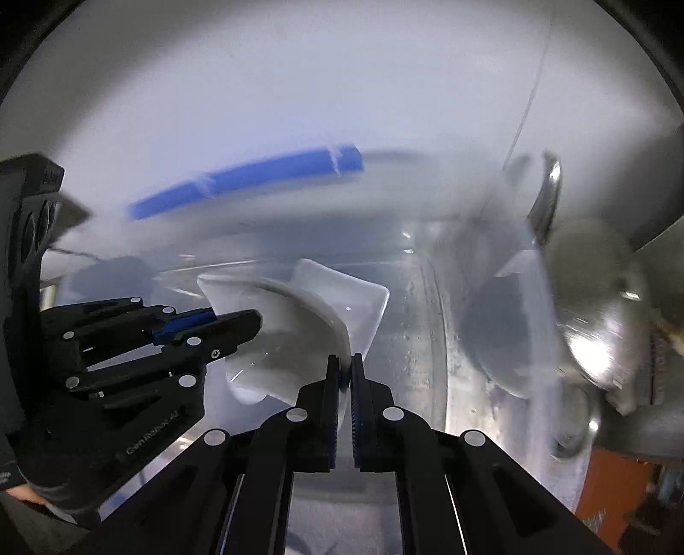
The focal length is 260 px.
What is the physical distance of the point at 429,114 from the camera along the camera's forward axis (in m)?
0.14

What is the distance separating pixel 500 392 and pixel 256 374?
0.697ft

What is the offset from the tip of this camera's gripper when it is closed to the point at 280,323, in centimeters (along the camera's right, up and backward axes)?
(-4.0, 1.6, -3.4)

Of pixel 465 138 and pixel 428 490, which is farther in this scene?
pixel 465 138

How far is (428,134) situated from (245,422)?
314mm

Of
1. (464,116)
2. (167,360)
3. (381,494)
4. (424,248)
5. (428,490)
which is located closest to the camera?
(428,490)

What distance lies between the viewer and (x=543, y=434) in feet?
0.56

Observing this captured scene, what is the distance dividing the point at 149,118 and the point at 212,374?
0.27 m

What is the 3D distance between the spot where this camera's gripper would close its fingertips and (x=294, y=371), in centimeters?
4.6

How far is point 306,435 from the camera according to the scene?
0.07 metres

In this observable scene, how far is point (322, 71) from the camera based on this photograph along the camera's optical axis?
11.0 centimetres

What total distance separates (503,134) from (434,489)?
0.20 m

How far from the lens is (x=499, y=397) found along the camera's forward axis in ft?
0.65

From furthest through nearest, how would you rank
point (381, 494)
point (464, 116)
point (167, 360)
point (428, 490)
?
1. point (381, 494)
2. point (464, 116)
3. point (167, 360)
4. point (428, 490)

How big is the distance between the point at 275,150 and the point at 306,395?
16.5 cm

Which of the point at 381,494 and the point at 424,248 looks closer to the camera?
the point at 381,494

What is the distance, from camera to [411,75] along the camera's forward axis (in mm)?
109

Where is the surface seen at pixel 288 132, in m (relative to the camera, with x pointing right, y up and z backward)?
(-0.036, 0.108, -0.155)

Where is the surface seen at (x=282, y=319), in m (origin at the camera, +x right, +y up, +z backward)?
(-0.037, -0.018, -0.163)

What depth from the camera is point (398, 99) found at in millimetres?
127

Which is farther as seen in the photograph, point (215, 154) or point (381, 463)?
point (215, 154)

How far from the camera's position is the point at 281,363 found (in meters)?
0.16

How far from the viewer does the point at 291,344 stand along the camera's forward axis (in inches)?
6.38

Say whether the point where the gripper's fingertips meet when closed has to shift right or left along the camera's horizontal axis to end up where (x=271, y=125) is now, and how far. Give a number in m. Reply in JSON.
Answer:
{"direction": "left", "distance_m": 0.048}

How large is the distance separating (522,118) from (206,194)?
0.869 feet

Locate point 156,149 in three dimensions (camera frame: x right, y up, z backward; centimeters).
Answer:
(-14.7, 11.2, -14.8)

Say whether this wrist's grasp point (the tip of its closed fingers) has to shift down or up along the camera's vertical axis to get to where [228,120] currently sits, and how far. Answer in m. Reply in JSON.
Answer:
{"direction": "up", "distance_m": 0.151}
